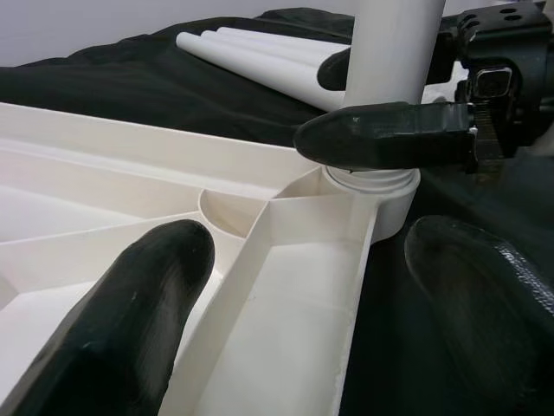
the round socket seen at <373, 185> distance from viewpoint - 18.2 cm.
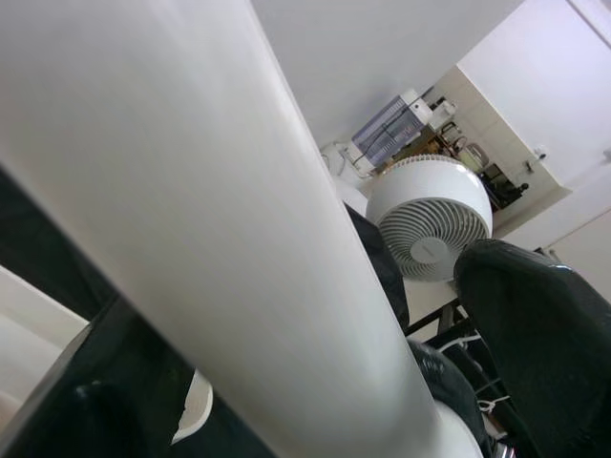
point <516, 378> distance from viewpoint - 7.4 cm.
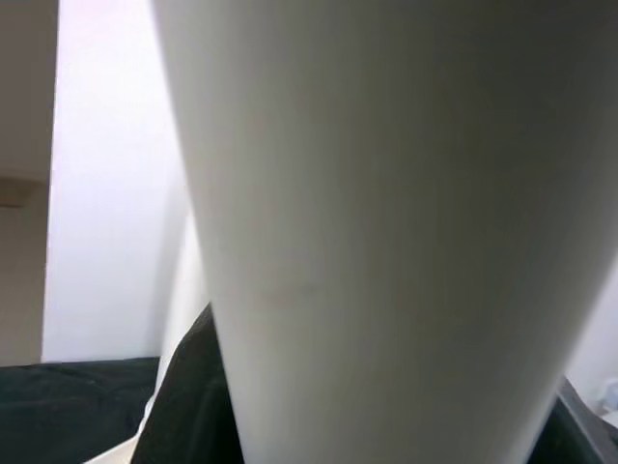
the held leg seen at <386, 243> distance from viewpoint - 4.8 cm.
